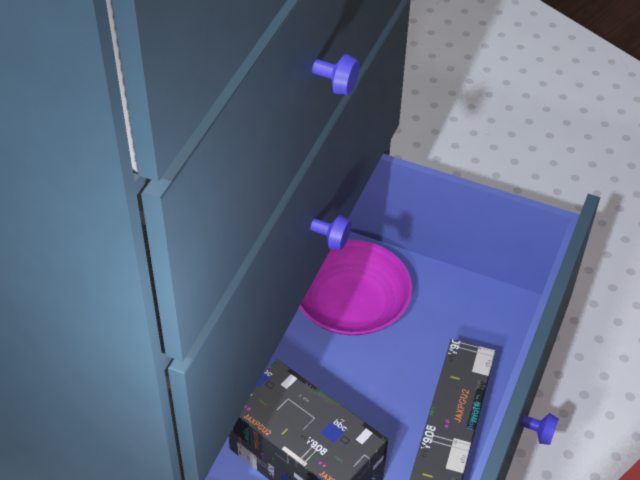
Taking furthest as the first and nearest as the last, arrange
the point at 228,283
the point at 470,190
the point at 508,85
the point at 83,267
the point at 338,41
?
1. the point at 508,85
2. the point at 470,190
3. the point at 338,41
4. the point at 228,283
5. the point at 83,267

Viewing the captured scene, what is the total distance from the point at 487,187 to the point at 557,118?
0.974 ft

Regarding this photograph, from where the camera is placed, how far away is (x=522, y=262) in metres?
1.165

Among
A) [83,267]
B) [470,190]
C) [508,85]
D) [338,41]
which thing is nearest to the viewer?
[83,267]

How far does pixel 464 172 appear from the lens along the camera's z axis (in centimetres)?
131.4

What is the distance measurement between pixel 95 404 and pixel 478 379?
0.410 m

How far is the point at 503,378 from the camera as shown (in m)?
1.122

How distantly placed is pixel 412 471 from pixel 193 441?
10.70 inches

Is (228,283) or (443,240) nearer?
(228,283)

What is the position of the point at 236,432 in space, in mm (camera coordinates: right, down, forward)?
(-74, 170, 1032)

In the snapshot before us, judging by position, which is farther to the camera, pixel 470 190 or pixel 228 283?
pixel 470 190

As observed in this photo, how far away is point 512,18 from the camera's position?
1490 millimetres

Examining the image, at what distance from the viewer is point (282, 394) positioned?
1.023 m

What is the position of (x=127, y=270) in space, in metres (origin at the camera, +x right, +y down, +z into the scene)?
(-0.108, 0.017, 0.654)

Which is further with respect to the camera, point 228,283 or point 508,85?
point 508,85

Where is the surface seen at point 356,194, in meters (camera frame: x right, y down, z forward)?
(0.032, -0.040, 1.035)

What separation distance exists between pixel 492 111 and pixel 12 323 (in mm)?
769

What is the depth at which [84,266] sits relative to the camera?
67.0 centimetres

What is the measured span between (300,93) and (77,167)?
22.6 cm

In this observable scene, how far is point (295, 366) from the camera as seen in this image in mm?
1128

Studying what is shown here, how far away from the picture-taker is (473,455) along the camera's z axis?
1.068 m

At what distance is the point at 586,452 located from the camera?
3.561 feet

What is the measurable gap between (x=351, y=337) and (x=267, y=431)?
183 millimetres
